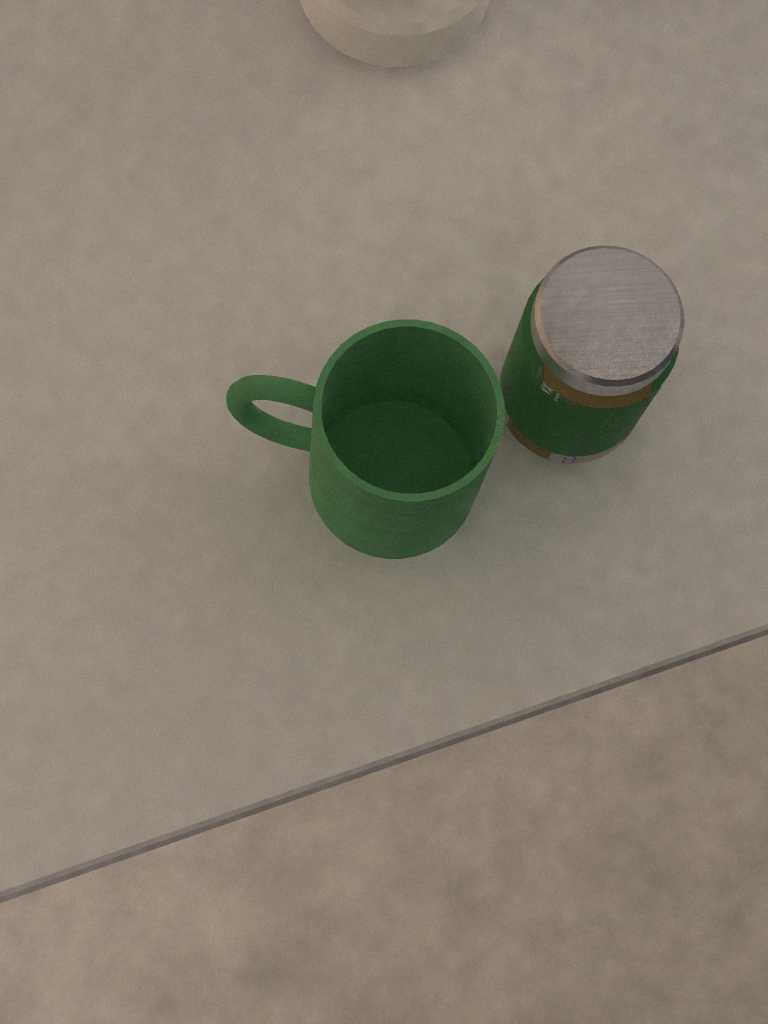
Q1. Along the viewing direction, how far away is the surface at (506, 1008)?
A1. Approx. 1557 mm

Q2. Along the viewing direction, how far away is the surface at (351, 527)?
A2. Approx. 678 mm

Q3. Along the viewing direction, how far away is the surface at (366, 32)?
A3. Approx. 740 mm

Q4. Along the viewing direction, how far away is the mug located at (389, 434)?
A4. Approx. 718 mm

